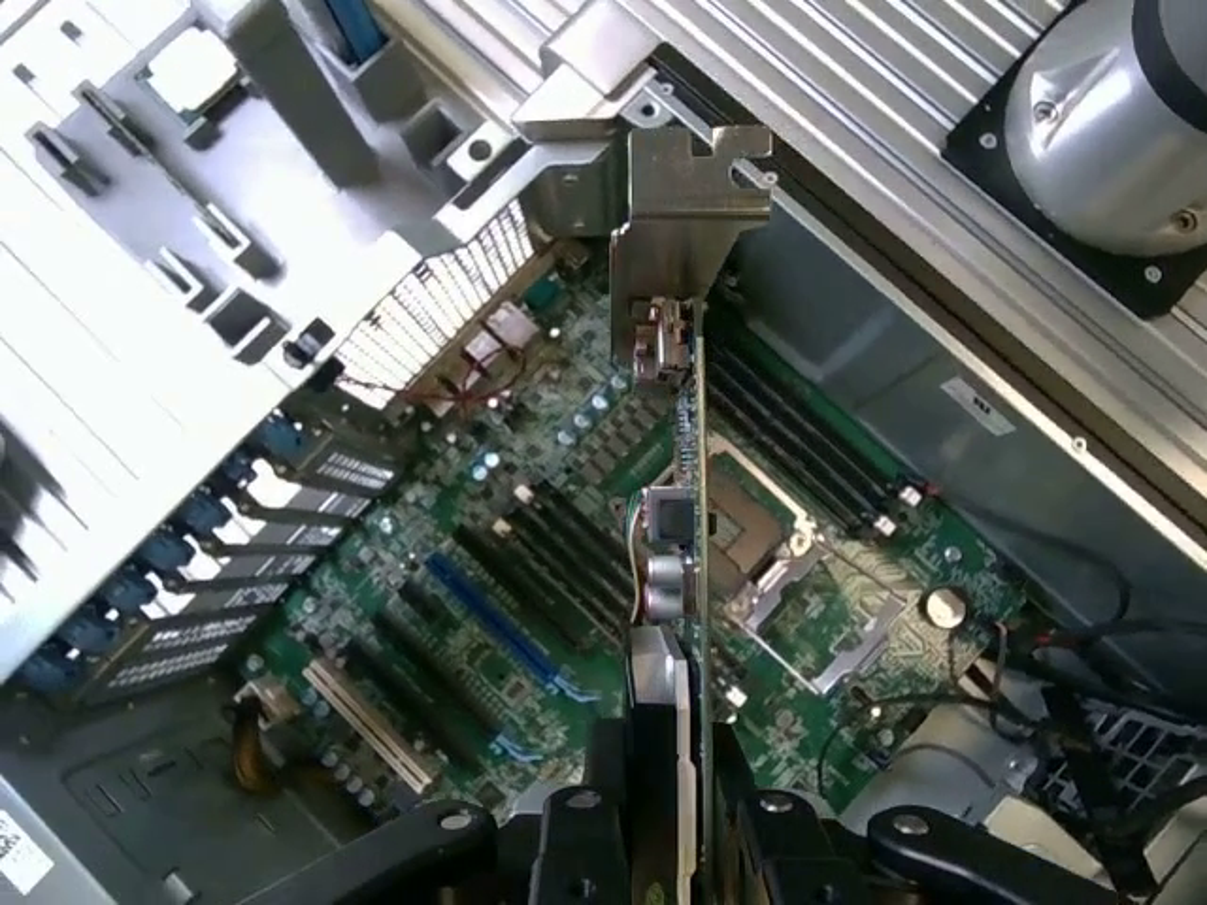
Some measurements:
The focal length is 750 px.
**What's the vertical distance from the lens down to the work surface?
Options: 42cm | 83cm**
42cm

